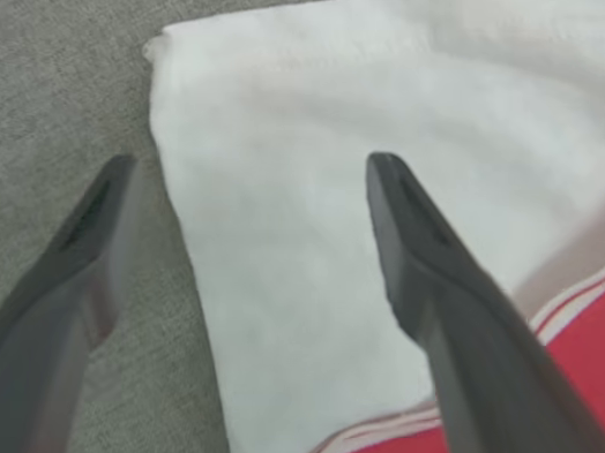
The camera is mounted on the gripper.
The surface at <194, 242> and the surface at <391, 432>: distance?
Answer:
7.1 centimeters
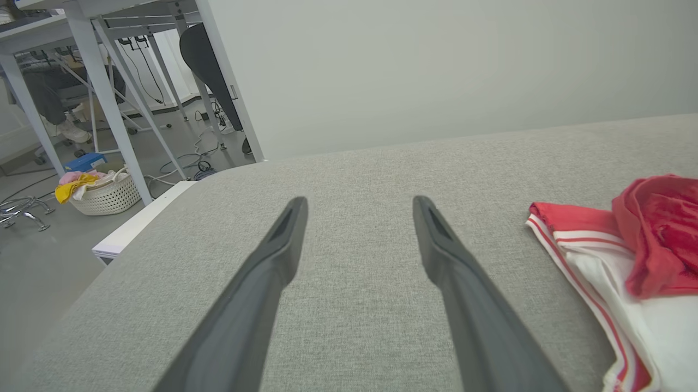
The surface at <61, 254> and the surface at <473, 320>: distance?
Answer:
158.4 centimeters
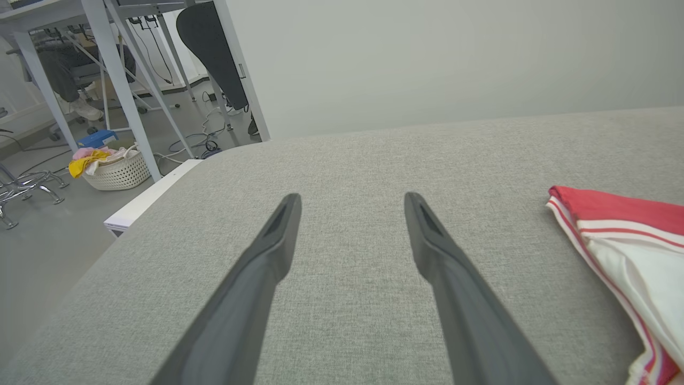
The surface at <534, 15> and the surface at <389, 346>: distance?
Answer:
67.5 centimeters
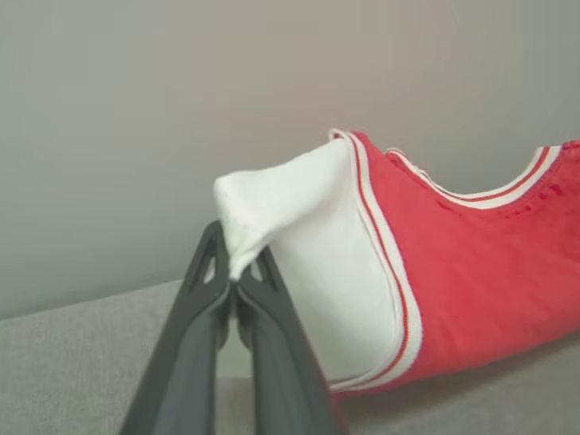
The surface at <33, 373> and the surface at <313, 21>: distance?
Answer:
41.2 centimeters
